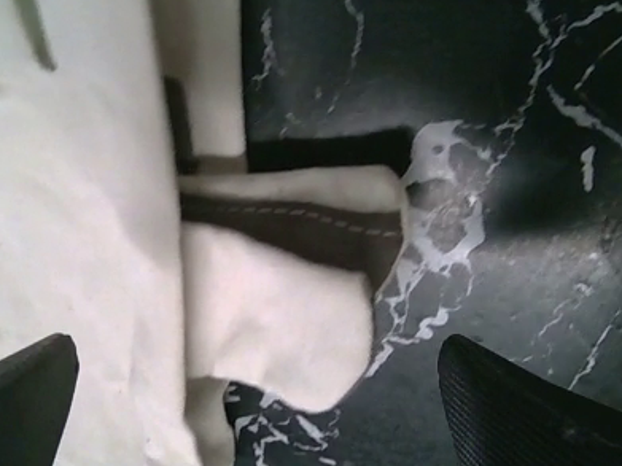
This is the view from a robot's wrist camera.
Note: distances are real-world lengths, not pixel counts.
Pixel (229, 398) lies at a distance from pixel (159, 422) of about 39 mm.
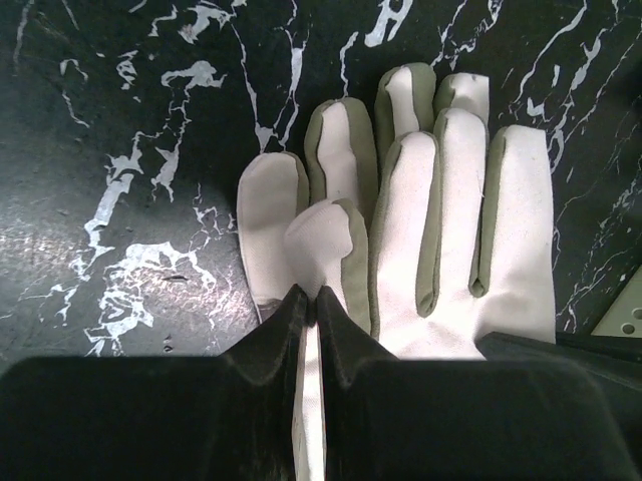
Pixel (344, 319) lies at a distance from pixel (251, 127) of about 99 mm.
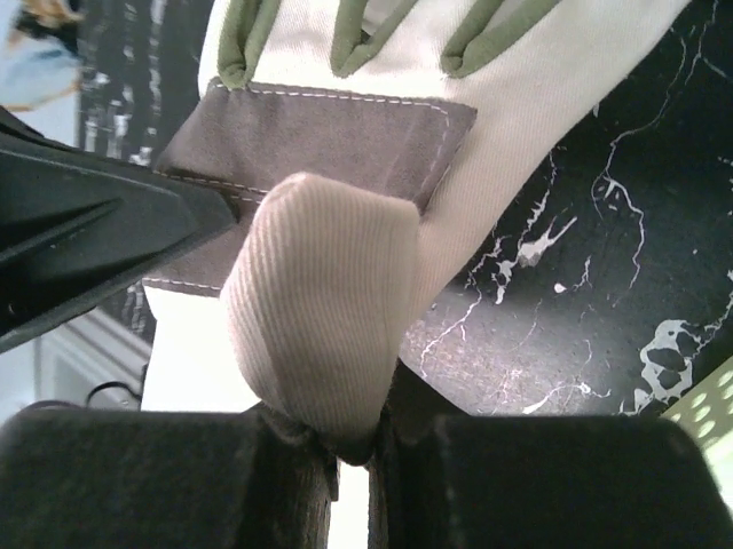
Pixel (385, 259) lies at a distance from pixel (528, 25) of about 100 mm.
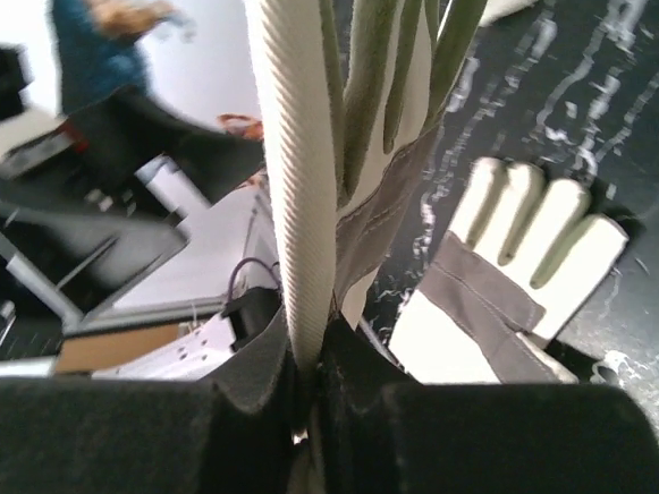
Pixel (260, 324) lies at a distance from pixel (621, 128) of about 401 mm.
